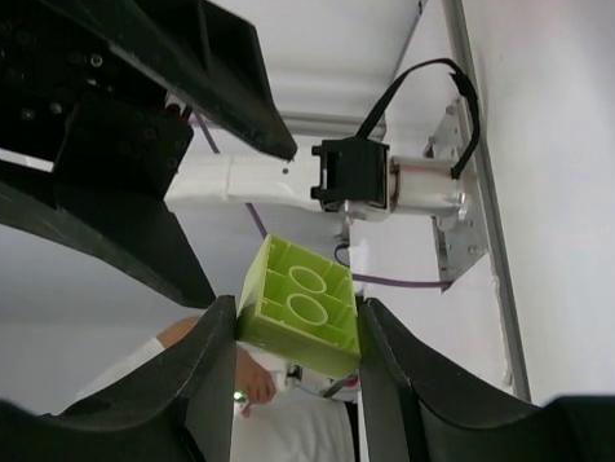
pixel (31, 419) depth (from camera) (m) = 0.039
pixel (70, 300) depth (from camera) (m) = 1.800
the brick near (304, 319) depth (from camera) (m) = 0.140
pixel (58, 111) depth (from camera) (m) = 0.211
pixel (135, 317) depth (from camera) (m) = 1.962
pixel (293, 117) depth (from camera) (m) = 0.995
